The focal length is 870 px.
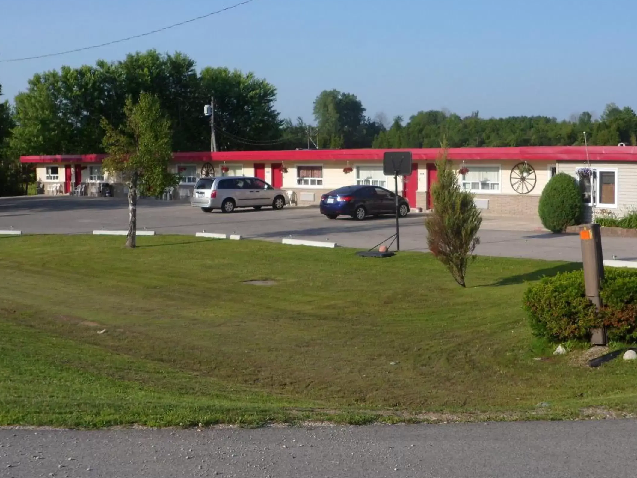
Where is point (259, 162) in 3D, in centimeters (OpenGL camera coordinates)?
(-314, 412, -4665)

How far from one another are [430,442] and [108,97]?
67905 millimetres

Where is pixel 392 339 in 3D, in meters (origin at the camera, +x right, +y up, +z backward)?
(1.17, -1.59, -13.65)

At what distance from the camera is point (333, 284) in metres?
19.2

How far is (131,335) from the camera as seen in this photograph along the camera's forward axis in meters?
14.4

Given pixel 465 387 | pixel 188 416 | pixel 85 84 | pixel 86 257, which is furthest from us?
pixel 85 84

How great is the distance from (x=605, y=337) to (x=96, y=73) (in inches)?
2497

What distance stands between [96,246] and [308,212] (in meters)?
13.3

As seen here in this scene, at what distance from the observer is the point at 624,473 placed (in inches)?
216

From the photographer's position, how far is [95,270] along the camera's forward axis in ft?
74.5

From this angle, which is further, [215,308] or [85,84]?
[85,84]

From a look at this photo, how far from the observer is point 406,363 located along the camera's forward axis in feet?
39.5

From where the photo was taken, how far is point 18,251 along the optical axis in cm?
2692

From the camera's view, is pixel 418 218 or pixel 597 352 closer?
pixel 597 352

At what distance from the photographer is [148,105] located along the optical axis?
1003 inches

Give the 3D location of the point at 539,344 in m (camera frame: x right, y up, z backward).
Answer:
(3.02, -1.44, -11.84)

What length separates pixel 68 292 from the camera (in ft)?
63.3

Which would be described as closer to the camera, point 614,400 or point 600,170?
point 614,400

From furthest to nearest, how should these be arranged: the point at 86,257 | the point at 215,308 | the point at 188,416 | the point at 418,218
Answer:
the point at 418,218 > the point at 86,257 > the point at 215,308 > the point at 188,416

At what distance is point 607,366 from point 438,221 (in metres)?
7.22

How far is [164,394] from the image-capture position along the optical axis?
361 inches

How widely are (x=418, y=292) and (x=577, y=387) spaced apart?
8010mm

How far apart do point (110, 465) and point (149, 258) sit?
1915 centimetres
